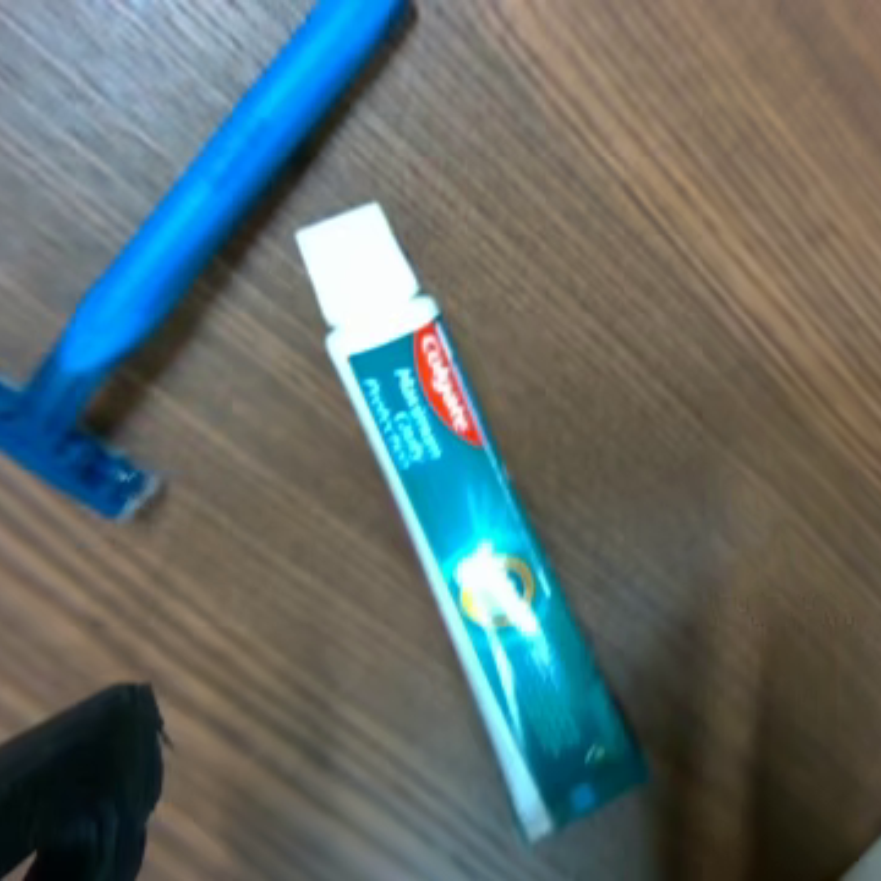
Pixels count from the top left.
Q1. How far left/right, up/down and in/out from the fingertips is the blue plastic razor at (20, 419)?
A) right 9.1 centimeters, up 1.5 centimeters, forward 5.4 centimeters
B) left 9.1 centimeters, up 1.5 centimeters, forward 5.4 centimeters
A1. B

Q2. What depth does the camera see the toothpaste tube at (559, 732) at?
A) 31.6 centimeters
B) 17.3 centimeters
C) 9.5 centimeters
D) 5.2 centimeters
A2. B

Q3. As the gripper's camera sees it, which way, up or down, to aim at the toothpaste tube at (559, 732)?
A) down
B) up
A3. A

